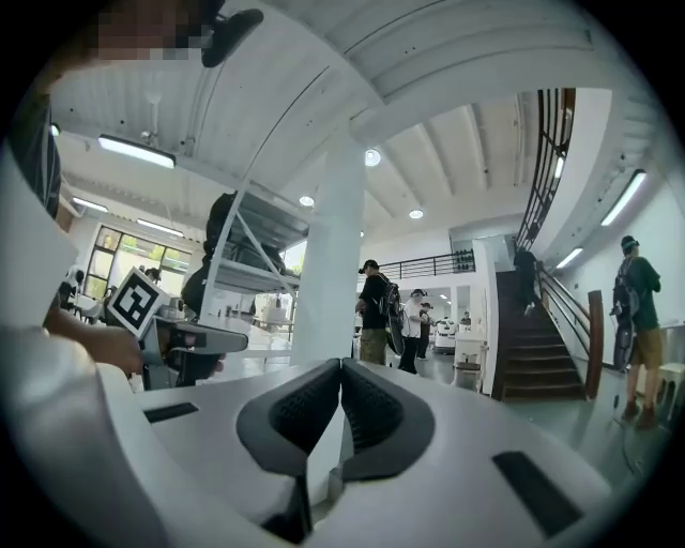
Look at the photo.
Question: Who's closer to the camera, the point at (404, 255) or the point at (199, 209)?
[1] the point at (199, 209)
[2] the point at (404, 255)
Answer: 1

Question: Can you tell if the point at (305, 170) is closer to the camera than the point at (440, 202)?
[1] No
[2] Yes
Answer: 2

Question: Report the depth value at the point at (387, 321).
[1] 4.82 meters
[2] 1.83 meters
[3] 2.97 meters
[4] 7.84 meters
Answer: 2

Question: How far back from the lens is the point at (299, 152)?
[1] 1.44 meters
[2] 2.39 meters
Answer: 1

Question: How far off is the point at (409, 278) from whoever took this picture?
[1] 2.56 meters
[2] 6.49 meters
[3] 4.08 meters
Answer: 2

